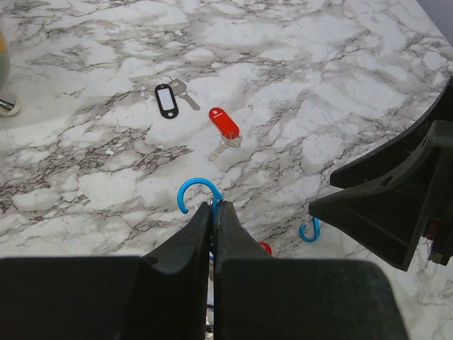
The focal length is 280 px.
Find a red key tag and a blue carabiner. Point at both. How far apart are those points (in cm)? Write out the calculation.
Red key tag: pixel (219, 117), depth ≈ 35.0 cm
Blue carabiner: pixel (304, 237), depth ≈ 31.2 cm
Offset in the image plane ≈ 17.3 cm
Depth offset = 35.0 - 31.2 = 3.8 cm
Distance = sqrt(offset in the image plane^2 + depth offset^2) = sqrt(17.3^2 + 3.8^2) = 17.7 cm
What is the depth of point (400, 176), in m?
0.16
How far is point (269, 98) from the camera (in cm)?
38.2
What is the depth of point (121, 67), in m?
0.35
